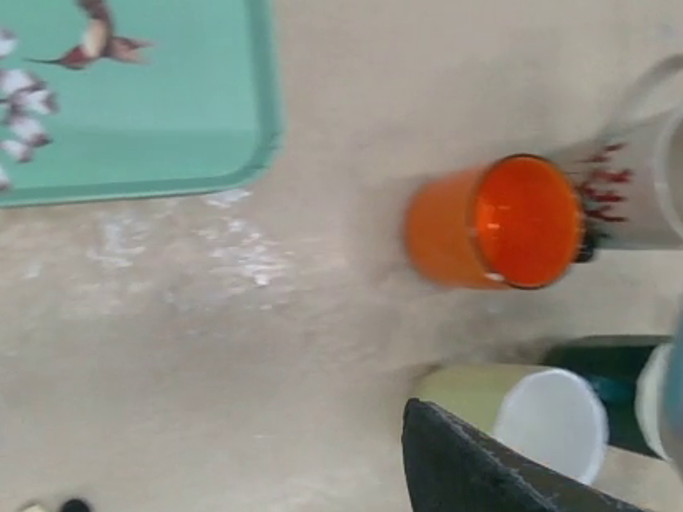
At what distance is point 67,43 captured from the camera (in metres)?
0.429

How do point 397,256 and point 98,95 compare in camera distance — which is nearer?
point 98,95

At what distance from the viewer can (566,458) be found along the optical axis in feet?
1.518

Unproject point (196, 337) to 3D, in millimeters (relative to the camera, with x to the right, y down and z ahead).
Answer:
(-96, 54, 460)

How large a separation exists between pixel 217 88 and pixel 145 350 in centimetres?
18.0

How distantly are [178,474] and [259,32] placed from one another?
0.299 meters

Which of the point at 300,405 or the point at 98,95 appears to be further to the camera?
the point at 300,405

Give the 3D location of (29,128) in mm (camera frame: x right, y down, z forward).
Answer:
(-190, -78, 415)

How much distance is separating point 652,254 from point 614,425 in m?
0.206

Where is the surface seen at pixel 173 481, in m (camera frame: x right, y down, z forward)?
(-0.110, 0.147, 0.447)

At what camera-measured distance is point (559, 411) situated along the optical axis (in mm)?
466

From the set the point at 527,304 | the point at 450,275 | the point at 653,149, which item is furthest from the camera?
the point at 527,304

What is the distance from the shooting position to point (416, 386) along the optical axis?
0.535m

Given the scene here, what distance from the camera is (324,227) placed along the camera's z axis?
50.9cm

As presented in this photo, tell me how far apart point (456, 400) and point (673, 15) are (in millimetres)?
423

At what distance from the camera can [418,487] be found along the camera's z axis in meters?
0.138

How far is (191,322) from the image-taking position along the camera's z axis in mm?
459

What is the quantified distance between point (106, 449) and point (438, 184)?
0.291 m

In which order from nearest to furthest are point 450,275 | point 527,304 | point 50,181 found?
point 50,181, point 450,275, point 527,304

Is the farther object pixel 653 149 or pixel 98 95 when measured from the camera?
pixel 653 149

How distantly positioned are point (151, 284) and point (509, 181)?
25.6 cm

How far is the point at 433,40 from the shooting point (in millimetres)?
561

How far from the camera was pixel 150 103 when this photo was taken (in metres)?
0.451
